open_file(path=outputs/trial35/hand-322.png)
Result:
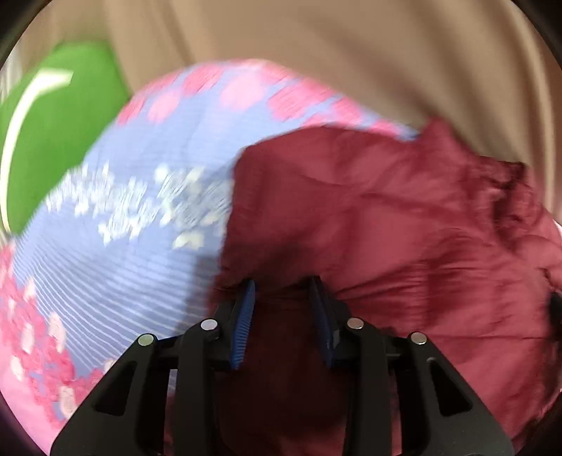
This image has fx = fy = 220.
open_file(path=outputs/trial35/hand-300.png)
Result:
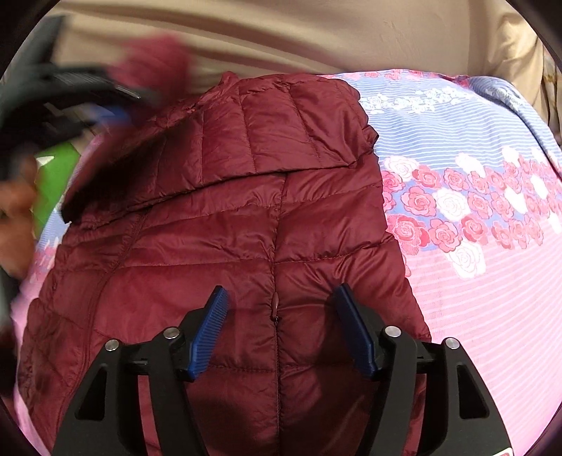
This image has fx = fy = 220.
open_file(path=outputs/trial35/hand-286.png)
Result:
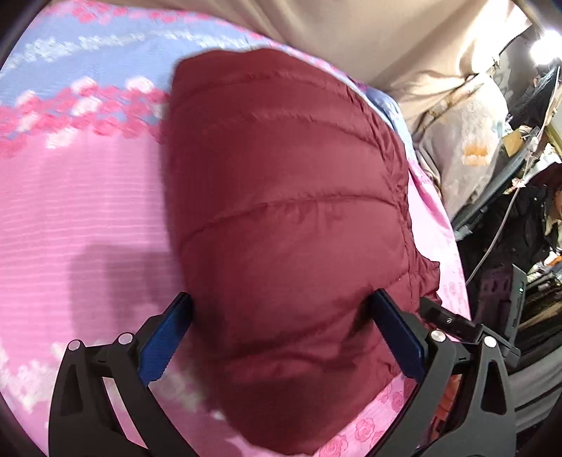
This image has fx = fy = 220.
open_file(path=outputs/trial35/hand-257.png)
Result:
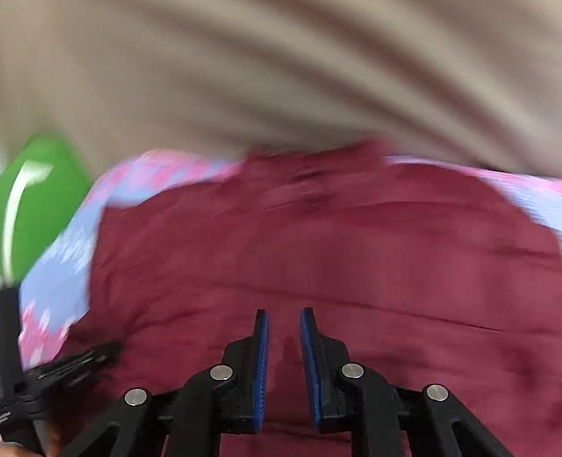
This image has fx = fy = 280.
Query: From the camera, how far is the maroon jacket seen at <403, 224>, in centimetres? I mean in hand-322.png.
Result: 12.6 cm.
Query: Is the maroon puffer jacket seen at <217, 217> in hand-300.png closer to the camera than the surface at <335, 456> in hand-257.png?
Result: No.
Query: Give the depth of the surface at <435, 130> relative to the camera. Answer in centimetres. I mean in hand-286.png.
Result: 52.6 cm.
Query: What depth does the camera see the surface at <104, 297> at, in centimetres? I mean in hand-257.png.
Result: 26.0 cm.
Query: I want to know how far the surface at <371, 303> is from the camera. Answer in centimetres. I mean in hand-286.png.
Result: 10.7 cm.
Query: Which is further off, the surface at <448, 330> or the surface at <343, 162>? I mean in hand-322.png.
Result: The surface at <343, 162>.
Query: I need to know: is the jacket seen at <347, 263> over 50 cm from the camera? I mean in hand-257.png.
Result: No.
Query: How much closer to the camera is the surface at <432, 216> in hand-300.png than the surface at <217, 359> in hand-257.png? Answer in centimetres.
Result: 4.0 cm.
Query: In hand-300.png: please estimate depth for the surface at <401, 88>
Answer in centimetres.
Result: 23.8 cm.
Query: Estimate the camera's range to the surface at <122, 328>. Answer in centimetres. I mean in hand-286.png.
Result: 10.8 cm.
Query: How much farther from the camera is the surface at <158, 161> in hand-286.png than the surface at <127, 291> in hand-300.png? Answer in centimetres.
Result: 2.5 cm.
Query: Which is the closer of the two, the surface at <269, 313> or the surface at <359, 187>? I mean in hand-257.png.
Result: The surface at <269, 313>.
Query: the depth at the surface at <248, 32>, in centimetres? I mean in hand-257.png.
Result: 18.7 cm.
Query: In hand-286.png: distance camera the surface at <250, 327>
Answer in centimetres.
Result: 9.1 cm.
